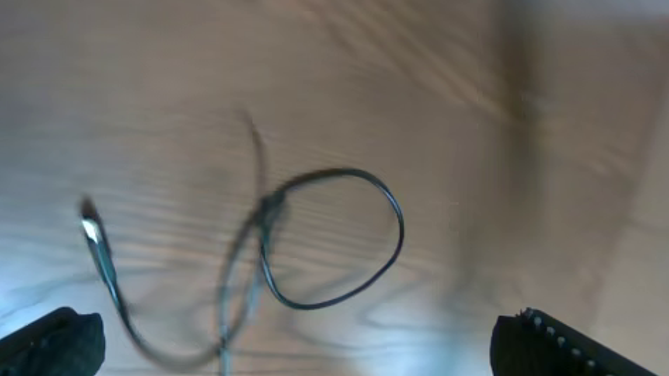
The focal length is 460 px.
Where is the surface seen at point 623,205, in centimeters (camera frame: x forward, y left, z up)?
(90.5, -54.7, -3.3)

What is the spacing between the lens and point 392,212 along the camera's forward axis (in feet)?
1.44

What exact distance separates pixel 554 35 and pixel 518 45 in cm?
8.5

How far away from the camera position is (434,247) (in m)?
0.50

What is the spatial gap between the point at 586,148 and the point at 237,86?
2.007ft

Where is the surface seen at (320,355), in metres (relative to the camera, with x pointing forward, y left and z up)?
(0.420, 0.014, -0.153)

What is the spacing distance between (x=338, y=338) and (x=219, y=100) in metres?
0.26

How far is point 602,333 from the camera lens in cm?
93.9

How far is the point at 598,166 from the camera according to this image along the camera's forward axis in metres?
0.77

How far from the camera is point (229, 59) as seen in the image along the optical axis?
0.29 meters

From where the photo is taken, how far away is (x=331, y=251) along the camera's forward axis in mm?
395

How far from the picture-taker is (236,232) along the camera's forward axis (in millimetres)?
323

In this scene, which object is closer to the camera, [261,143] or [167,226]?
[167,226]

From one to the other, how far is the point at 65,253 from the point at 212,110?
12.1cm

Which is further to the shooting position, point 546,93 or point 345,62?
point 546,93

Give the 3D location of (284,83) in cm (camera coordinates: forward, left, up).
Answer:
(31.8, 3.6, 7.4)

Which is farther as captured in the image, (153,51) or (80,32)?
(153,51)

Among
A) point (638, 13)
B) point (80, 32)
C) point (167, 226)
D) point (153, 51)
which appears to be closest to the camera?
point (80, 32)

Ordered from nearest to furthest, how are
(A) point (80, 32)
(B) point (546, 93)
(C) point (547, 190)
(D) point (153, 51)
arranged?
(A) point (80, 32) → (D) point (153, 51) → (B) point (546, 93) → (C) point (547, 190)

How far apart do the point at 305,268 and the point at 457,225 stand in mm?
216

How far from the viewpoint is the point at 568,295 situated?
824mm

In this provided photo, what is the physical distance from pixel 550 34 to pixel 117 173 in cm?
51.5

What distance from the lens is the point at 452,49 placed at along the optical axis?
0.44 m
